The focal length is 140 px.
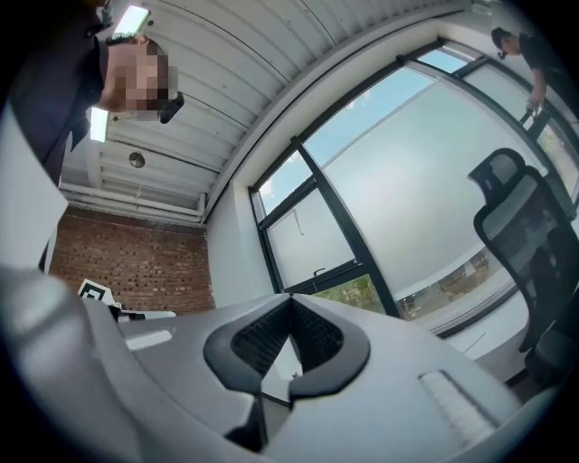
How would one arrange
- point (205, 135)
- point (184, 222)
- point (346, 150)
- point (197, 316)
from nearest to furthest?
1. point (197, 316)
2. point (346, 150)
3. point (205, 135)
4. point (184, 222)

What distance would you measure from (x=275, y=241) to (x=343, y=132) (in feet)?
4.221

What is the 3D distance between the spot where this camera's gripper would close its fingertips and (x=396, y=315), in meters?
0.912

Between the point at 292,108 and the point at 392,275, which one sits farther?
the point at 292,108

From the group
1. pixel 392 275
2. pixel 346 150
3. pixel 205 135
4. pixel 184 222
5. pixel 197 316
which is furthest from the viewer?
pixel 184 222

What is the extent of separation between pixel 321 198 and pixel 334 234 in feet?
1.113

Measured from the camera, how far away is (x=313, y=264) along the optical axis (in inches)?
43.60

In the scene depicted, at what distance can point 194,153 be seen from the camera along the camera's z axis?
54.88 inches

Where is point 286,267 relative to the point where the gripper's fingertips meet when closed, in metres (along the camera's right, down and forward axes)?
(-0.033, 0.346, 1.196)

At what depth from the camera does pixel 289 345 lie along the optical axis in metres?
0.972

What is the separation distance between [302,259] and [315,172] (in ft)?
2.544

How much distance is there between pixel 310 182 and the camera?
1130mm

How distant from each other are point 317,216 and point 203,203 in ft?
5.922

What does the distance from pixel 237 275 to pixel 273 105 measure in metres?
1.801

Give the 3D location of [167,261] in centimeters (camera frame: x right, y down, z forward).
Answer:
(-170.2, 48.9, 148.1)

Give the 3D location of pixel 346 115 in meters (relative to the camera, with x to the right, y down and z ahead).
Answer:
(0.552, -1.107, 1.071)

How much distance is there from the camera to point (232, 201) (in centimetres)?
155.9

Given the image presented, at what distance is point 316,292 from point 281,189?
1132 millimetres

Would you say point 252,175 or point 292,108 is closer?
point 292,108

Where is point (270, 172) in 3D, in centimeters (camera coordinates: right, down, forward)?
(-25.0, -70.2, 167.3)

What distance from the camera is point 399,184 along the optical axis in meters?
0.738

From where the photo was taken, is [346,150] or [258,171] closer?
[346,150]

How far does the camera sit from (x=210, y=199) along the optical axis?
6.256 ft

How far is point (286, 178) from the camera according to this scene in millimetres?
1515

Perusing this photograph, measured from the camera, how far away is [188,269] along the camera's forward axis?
163.7 cm

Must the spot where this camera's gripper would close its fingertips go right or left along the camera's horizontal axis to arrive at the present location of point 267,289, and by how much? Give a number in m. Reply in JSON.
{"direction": "left", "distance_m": 0.208}

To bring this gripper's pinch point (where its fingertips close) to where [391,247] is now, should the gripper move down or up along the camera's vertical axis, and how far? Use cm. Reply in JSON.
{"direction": "down", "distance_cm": 7.6}
